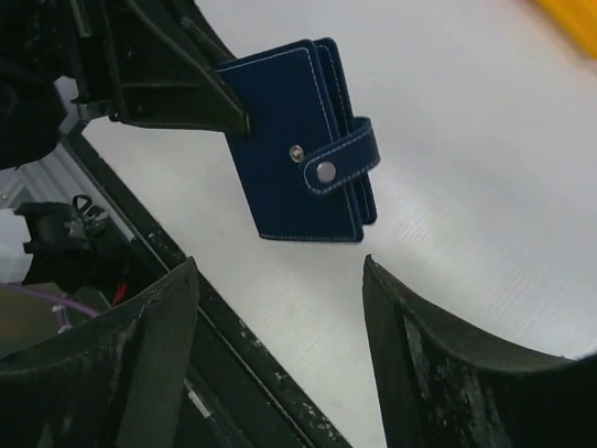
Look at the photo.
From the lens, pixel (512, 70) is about 0.451 m away.
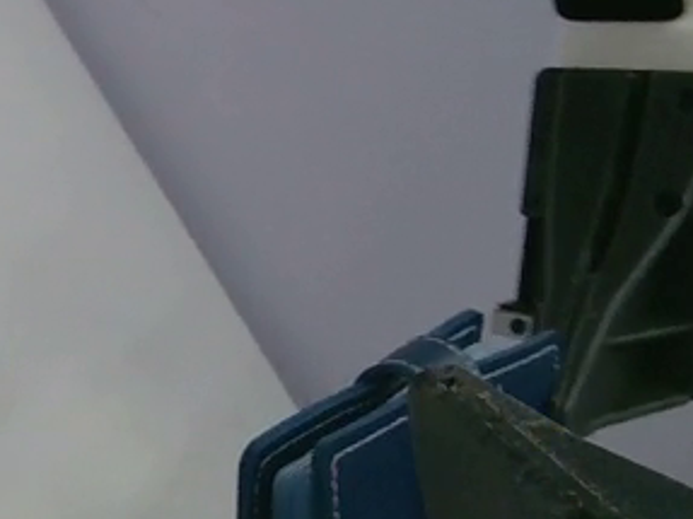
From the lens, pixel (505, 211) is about 0.833 m away.
